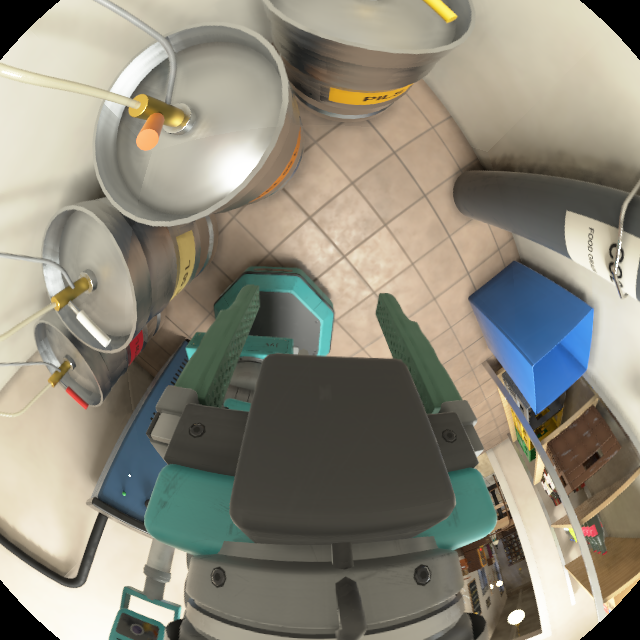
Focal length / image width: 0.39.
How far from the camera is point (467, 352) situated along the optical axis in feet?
3.870

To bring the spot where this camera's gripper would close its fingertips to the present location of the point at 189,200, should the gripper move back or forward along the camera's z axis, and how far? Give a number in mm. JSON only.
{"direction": "forward", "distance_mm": 214}

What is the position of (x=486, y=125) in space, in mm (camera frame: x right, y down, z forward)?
(545, -637, 503)

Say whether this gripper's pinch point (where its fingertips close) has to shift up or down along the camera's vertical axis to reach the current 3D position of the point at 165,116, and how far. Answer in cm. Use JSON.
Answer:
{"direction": "up", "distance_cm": 28.7}

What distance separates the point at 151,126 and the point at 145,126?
10mm

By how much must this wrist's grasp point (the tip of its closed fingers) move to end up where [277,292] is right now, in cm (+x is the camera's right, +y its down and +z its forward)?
(-14.2, -7.8, 65.4)

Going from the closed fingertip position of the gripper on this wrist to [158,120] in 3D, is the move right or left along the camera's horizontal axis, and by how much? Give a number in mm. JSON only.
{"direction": "left", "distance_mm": 181}

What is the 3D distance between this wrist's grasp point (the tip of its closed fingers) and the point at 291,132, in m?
0.403

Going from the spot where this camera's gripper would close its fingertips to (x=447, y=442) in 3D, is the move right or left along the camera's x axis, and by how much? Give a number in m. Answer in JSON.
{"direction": "right", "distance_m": 0.035}

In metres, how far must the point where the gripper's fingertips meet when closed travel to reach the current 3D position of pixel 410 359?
0.081

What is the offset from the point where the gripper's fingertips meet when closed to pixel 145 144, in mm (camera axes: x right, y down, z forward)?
(-171, -159, -11)

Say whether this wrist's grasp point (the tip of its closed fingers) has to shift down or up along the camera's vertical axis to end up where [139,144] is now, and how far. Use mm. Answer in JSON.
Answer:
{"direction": "up", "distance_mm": 158}

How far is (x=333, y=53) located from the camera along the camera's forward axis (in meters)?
0.240

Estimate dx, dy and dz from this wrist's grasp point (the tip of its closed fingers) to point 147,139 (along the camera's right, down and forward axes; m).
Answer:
(-0.167, -0.162, -0.014)

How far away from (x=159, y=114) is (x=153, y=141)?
9.1 cm

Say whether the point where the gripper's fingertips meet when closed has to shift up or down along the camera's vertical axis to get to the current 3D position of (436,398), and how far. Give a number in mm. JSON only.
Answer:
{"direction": "down", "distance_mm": 44}

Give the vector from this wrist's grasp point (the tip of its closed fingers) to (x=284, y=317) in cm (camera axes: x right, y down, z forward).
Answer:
(-12.5, 0.5, 70.3)

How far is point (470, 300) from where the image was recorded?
3.242 feet

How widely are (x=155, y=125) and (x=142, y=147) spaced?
30 mm

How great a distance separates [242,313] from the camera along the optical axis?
0.418 feet
